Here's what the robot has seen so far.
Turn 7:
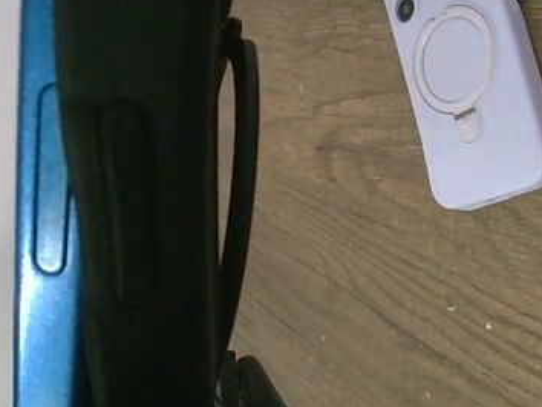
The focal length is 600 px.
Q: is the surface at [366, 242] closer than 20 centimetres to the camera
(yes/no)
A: no
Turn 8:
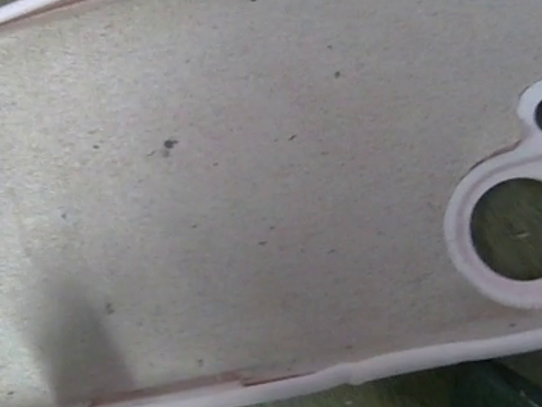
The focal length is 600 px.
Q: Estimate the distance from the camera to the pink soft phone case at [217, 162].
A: The camera depth at the pink soft phone case at [217, 162] is 10.9 centimetres.
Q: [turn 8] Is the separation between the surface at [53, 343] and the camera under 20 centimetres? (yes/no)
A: yes
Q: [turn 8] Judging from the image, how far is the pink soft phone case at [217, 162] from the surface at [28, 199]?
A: The straight-line distance between the pink soft phone case at [217, 162] and the surface at [28, 199] is 3.9 centimetres.
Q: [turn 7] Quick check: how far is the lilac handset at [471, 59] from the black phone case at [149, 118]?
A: The distance from the lilac handset at [471, 59] to the black phone case at [149, 118] is 29.8 centimetres.
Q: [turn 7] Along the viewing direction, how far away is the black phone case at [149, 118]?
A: The black phone case at [149, 118] has a depth from the camera of 4.5 centimetres.
